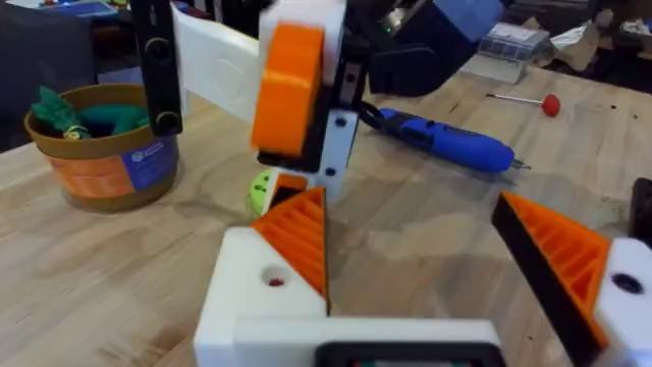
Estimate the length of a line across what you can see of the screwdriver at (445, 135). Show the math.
Real size ≈ 4.2 cm
Edges: (440, 155), (449, 125)
Apparent size = √((449 - 440)² + (155 - 125)²) = 31 px
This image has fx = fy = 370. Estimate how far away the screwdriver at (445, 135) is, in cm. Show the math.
Depth = focal length × real size / apparent size = 370 × 4.2 / 31 = 50.1 cm
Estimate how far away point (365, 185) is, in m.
0.473
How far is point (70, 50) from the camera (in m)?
1.017
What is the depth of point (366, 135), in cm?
57.5
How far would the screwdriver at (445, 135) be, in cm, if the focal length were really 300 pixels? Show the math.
Depth = focal length × real size / apparent size = 300 × 4.2 / 31 = 40.6 cm
